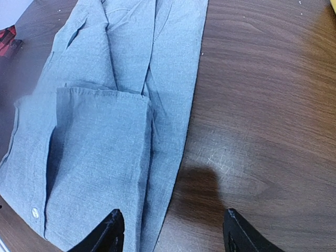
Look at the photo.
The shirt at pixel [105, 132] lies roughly 4.5 inches from the fingertips.
